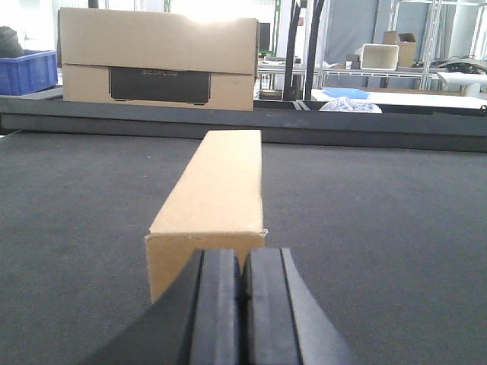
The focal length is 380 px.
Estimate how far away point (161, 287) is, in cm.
19.6
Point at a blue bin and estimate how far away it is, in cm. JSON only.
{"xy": [27, 72], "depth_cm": 155.0}
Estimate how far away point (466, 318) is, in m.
0.348
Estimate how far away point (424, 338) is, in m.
0.322
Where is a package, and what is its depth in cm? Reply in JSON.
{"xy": [217, 191], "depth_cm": 21.5}
